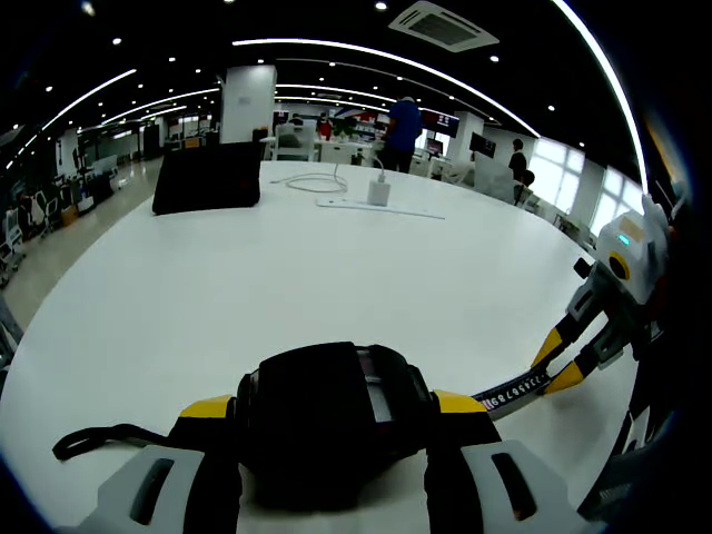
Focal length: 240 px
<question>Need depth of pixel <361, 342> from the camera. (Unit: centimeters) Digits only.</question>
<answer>19</answer>
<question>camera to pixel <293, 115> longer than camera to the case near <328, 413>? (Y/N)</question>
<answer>Y.</answer>
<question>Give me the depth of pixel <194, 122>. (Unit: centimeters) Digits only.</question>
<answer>389</answer>
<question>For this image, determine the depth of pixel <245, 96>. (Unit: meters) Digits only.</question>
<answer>3.53</answer>
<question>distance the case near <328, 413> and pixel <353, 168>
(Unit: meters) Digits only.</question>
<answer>0.93</answer>
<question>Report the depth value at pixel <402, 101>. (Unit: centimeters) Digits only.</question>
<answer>229</answer>
